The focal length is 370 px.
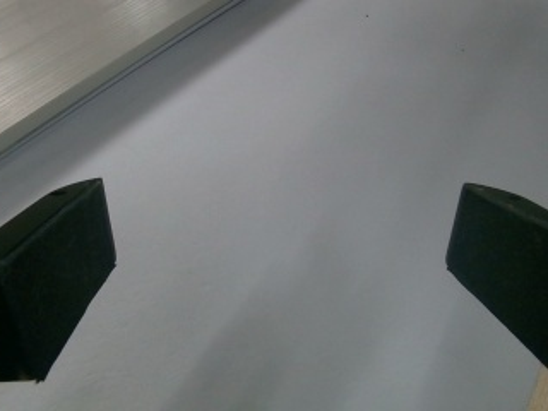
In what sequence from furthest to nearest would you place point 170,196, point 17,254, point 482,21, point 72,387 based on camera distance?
point 482,21
point 170,196
point 72,387
point 17,254

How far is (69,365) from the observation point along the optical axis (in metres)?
0.140

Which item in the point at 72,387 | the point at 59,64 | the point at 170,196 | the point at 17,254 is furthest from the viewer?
the point at 59,64

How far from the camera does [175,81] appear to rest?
24.4 centimetres

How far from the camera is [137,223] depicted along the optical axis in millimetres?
180

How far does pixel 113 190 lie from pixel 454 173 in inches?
7.05

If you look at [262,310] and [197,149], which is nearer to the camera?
[262,310]

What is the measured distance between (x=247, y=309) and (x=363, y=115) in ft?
0.446

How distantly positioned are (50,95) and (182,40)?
104 millimetres

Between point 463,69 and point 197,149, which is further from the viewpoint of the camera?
point 463,69

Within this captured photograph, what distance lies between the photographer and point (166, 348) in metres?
0.145

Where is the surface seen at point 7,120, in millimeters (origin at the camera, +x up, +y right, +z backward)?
(48, -152, -203)

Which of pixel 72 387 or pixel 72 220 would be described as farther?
pixel 72 387

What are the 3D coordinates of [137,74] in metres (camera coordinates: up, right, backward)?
(0.090, -0.093, -0.249)

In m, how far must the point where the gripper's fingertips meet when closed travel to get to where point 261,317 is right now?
0.061

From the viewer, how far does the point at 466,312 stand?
15.6 cm

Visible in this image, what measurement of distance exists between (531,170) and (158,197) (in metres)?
0.196

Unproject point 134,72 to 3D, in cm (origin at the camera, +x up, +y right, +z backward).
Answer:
(9.1, -9.6, -25.0)

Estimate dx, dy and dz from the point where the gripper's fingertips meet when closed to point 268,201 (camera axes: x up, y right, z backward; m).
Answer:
(0.004, -0.007, -0.076)

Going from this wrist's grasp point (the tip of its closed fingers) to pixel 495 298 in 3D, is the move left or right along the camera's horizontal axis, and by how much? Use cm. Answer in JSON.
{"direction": "right", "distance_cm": 4.5}

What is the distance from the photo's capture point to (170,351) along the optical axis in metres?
0.144

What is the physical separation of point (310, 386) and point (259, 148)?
0.408ft

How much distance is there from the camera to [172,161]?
203 millimetres

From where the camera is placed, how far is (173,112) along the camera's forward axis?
0.743ft

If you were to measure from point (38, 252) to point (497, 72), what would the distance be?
0.280 m

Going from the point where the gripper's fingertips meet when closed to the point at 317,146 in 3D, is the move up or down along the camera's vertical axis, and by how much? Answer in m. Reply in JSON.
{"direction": "up", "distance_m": 0.035}

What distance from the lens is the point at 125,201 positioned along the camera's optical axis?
187mm
